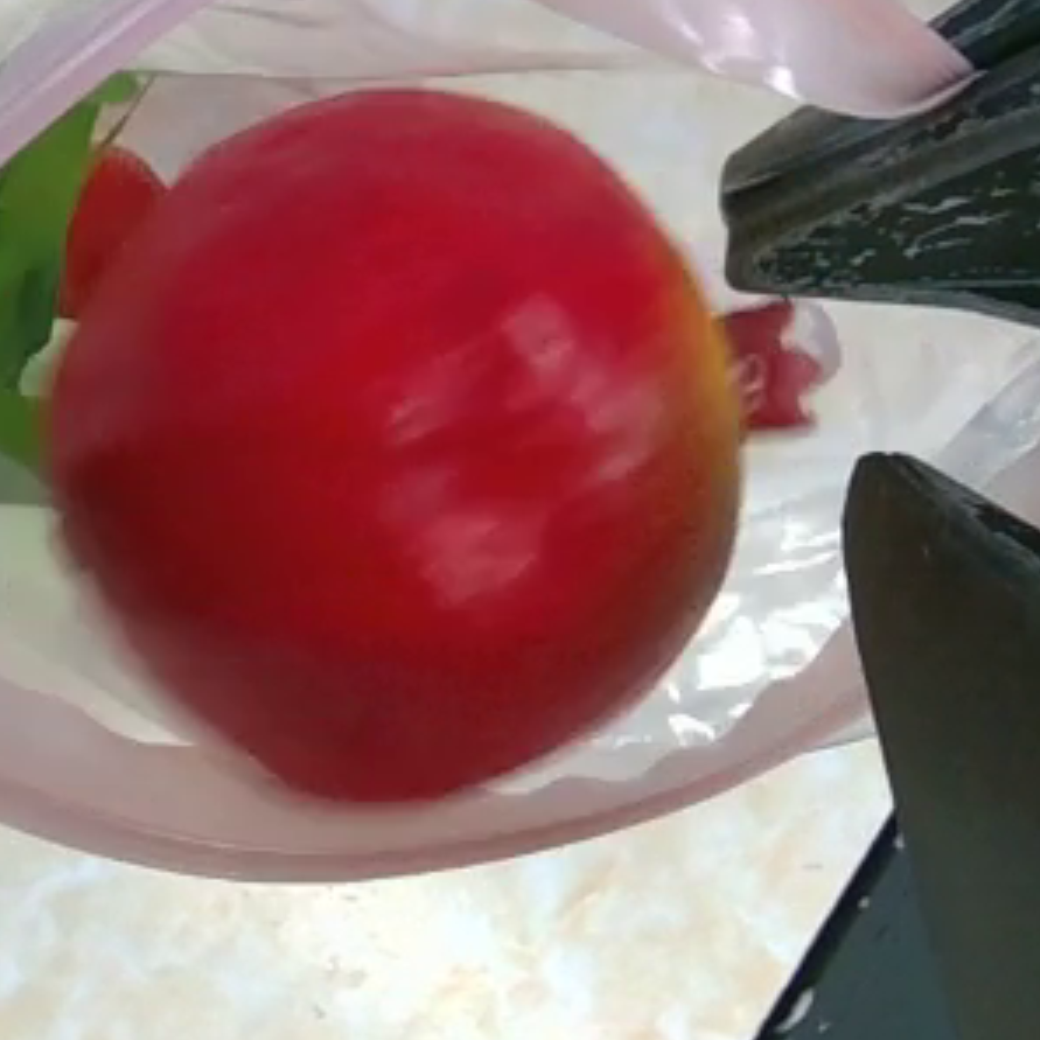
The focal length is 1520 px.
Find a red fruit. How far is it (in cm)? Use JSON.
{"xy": [390, 411], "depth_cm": 13.9}
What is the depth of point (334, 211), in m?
0.146
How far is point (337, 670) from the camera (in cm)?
14.4
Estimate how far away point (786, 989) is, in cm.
43.5
